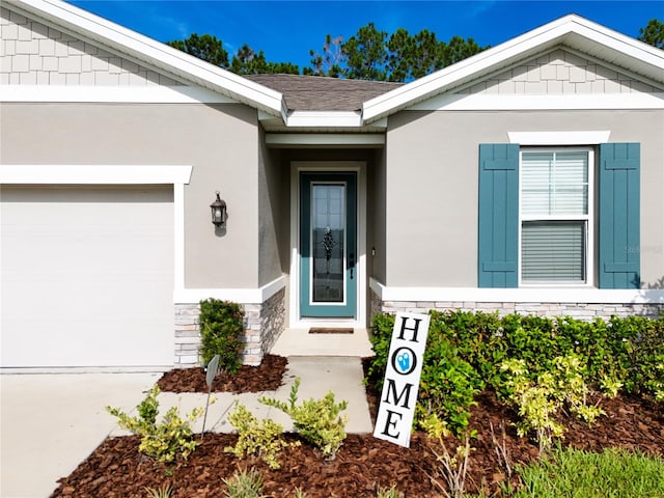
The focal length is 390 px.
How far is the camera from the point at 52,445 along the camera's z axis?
10.8ft

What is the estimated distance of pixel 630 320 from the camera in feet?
13.2

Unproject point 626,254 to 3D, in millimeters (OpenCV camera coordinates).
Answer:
(3803, 74, 5008)

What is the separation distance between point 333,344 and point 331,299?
1.19m

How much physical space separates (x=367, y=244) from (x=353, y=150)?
1.64 meters

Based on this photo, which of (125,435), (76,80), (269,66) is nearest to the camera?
(125,435)

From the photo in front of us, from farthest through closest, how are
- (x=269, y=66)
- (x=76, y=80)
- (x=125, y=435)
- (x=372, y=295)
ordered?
(x=269, y=66), (x=372, y=295), (x=76, y=80), (x=125, y=435)

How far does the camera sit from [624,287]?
500 centimetres

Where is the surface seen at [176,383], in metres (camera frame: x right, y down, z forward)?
(-1.82, 1.57, 4.54)

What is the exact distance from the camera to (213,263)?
5.01m

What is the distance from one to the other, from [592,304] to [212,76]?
5.62 meters

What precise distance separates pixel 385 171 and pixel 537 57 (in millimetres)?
2454

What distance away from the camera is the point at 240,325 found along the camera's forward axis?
4820 mm

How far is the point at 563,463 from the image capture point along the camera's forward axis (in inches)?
111

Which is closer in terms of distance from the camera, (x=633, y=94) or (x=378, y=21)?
(x=633, y=94)

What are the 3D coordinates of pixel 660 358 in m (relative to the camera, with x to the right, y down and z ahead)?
(3.20, 1.07, 3.78)

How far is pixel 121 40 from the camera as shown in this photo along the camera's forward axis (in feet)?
15.3

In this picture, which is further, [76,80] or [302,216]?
[302,216]

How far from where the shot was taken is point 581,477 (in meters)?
2.67

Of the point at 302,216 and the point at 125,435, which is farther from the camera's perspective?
the point at 302,216

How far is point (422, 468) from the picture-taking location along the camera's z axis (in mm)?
2816

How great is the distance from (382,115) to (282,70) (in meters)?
14.4

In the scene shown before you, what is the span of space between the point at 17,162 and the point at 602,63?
25.0ft
